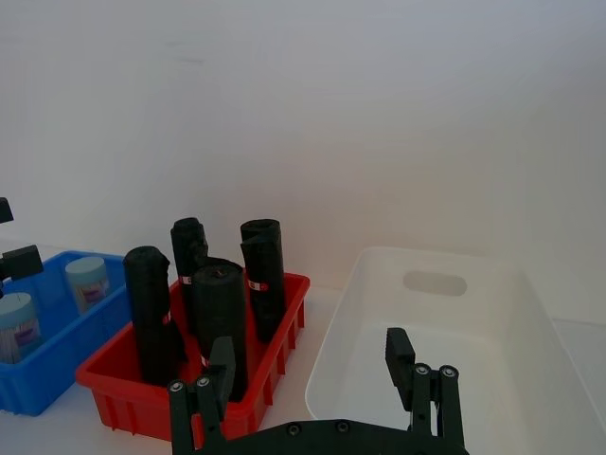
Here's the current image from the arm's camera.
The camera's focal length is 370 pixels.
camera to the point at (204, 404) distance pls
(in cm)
I'd estimate 13.5 centimeters.
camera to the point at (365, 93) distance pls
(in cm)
I'd estimate 49.7 centimeters.
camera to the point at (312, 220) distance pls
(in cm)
I'd estimate 58.8 centimeters.
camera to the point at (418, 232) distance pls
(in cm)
I'd estimate 54.7 centimeters.
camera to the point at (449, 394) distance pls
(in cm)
I'd estimate 13.1 centimeters.
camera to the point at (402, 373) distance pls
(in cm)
I'd estimate 14.4 centimeters.
